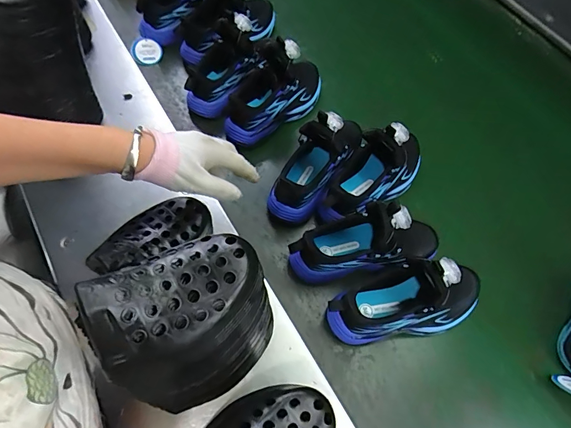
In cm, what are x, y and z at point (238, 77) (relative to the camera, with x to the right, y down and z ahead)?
(-8.0, -23.3, 65.1)

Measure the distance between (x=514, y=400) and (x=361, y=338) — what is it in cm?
22.1

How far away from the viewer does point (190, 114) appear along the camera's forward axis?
68.0cm

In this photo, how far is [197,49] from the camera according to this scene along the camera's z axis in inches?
27.54

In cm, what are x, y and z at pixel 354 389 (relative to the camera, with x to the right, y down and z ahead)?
(8.7, 22.0, 48.0)

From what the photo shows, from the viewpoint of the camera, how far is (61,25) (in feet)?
1.569

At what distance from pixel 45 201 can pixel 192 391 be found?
38.2 cm

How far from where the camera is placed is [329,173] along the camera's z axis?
0.551 meters

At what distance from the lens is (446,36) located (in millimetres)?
932

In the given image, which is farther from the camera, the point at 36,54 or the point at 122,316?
the point at 36,54

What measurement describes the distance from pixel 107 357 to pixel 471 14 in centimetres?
96.3

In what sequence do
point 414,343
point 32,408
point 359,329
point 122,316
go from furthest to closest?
point 414,343, point 359,329, point 122,316, point 32,408

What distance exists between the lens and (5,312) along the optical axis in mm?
271

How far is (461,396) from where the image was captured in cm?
49.0

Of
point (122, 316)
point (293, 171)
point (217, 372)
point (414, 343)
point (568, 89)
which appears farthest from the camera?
point (568, 89)

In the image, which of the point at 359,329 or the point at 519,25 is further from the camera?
the point at 519,25

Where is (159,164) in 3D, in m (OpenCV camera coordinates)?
(-0.124, -0.049, 0.376)

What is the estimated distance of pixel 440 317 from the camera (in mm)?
488

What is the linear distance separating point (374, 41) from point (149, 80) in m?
0.658

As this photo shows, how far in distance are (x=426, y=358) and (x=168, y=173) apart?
401mm

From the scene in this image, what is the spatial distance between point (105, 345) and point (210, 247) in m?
0.109

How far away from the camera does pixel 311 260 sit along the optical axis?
49.7 cm
